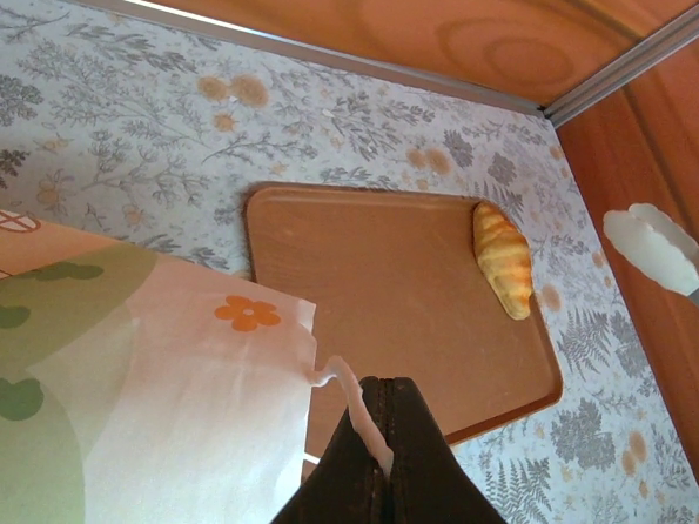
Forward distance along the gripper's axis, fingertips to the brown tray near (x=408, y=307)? 33.4 centimeters
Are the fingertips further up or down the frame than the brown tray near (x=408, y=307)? down
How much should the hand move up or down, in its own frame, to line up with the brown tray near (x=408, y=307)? down by 20.6 centimeters
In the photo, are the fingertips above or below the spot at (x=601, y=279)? below
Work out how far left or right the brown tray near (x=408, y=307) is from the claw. right by 2.8 centimeters
